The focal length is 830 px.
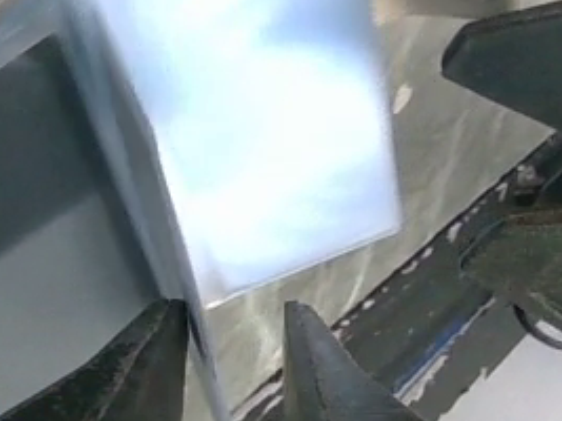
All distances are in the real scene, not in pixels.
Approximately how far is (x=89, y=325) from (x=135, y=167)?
0.043m

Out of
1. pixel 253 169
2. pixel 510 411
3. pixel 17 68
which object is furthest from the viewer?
pixel 510 411

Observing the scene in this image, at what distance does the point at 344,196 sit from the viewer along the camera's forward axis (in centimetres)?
21.3

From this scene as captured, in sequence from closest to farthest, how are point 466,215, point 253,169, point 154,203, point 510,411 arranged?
1. point 154,203
2. point 253,169
3. point 466,215
4. point 510,411

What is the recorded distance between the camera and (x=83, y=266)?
180mm

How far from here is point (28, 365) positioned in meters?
0.181

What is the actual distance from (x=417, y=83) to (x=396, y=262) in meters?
0.072

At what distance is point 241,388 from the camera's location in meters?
0.264

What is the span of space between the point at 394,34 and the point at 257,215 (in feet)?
0.292

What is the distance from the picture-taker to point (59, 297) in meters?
0.179

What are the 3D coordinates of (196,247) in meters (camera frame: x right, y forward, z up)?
(-0.021, 0.206, -0.009)

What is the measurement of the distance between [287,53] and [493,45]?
0.167 feet

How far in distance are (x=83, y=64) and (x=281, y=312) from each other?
5.02 inches

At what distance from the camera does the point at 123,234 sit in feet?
0.609

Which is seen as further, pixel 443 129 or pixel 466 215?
pixel 466 215

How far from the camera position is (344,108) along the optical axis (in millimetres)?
198

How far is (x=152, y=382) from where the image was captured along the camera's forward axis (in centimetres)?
11.7

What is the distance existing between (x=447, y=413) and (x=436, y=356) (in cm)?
5.3

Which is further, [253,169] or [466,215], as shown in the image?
[466,215]

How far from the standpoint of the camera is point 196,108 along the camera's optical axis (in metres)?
0.183

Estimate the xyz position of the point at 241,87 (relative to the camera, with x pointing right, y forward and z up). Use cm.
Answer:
(-0.9, 18.4, 2.7)

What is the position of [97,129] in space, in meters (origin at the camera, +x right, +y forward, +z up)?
(-0.038, 0.170, 0.017)
